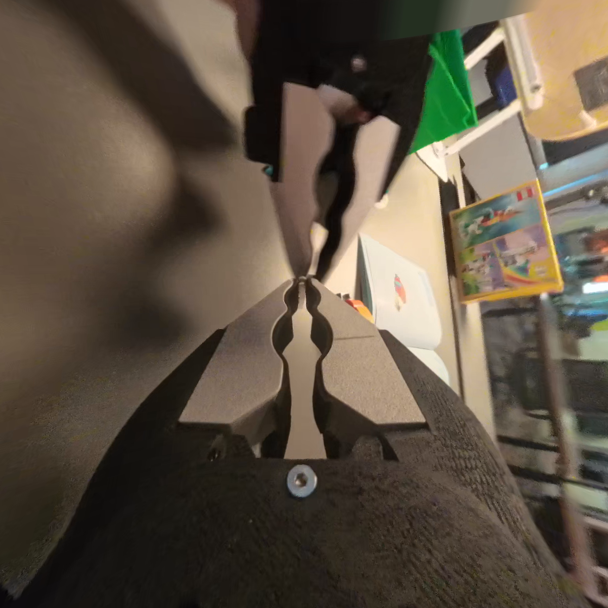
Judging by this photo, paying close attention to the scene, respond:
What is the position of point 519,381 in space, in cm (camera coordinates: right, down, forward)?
(195.0, 70.3, 230.8)

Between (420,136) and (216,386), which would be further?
(420,136)

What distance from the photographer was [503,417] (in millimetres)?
3277

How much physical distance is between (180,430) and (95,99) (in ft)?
0.610

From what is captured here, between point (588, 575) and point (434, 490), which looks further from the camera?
point (588, 575)

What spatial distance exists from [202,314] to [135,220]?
0.212 feet

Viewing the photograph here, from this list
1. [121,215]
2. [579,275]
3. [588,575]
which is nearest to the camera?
[121,215]

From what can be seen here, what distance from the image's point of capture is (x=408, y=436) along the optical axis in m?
0.062

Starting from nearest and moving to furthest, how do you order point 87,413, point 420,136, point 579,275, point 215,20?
point 87,413, point 215,20, point 420,136, point 579,275

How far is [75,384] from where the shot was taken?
0.384 feet

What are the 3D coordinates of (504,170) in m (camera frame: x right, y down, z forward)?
(2.794, -1.859, 3.553)

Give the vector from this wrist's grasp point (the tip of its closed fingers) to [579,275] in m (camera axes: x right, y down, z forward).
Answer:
(4.944, -0.490, 4.427)

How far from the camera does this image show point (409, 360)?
8.3 centimetres

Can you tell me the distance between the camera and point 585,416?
400.9 centimetres

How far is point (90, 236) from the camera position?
5.11 inches

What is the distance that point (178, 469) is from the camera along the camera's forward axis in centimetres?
5.6

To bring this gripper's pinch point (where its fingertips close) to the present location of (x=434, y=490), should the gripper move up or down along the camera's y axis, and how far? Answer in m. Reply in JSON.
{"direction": "down", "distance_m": 0.049}

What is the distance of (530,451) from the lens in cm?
375.7

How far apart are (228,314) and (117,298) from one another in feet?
0.204

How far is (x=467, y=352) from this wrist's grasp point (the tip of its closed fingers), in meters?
0.463

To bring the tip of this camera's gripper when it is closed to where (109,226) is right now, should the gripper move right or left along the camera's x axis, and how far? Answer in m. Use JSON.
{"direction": "left", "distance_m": 0.103}

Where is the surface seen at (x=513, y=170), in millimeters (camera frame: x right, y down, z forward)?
(2902, -1853, 3534)

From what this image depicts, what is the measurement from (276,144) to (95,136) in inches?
4.09

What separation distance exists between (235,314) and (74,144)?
123 mm

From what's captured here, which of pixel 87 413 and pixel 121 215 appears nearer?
pixel 87 413

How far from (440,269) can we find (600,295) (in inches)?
252.15

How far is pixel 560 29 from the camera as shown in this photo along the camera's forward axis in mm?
380
